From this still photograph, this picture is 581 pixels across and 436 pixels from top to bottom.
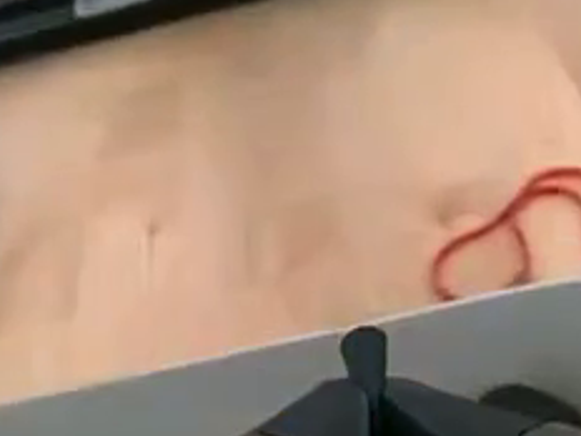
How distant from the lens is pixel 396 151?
0.371 metres

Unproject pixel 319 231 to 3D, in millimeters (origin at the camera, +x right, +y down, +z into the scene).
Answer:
(12, 6, 345)

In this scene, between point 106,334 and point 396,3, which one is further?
point 396,3

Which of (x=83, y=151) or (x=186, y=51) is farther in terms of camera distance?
(x=186, y=51)

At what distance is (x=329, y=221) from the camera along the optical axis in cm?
34.8

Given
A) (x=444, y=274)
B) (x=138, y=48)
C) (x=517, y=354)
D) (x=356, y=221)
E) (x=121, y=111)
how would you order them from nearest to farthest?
1. (x=517, y=354)
2. (x=444, y=274)
3. (x=356, y=221)
4. (x=121, y=111)
5. (x=138, y=48)

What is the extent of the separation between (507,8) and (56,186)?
25.2 cm

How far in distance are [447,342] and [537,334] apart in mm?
22

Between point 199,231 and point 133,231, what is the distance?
33 mm

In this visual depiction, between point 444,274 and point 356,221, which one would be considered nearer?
point 444,274

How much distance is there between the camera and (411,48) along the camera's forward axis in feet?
1.405

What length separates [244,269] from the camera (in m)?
0.340

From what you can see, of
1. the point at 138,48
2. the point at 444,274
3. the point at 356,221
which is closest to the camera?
the point at 444,274

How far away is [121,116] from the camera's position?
0.449m

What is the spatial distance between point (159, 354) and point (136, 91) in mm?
199

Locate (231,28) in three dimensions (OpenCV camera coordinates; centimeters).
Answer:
(-3.5, -11.2, 49.1)

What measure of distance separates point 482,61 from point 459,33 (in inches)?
1.19

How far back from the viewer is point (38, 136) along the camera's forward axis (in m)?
0.455

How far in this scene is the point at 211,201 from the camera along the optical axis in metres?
0.377

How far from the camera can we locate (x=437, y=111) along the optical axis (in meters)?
0.386

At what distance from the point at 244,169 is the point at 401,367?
0.202 m

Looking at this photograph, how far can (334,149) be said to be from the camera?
38.4 centimetres

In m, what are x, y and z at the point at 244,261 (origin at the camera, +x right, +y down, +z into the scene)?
(-0.019, 0.019, 0.343)
